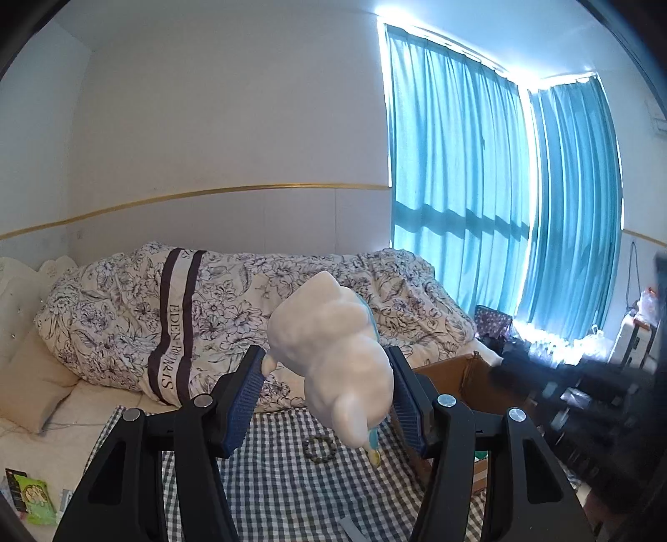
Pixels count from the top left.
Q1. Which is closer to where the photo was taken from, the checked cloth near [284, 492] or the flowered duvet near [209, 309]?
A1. checked cloth

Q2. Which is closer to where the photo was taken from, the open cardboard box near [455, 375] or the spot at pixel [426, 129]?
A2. open cardboard box near [455, 375]

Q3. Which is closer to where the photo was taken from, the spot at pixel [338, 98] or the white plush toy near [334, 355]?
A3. white plush toy near [334, 355]

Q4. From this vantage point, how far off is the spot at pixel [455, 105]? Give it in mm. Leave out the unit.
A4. 1318

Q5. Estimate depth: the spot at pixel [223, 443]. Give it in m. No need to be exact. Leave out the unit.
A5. 0.06

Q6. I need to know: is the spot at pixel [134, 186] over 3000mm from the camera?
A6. No

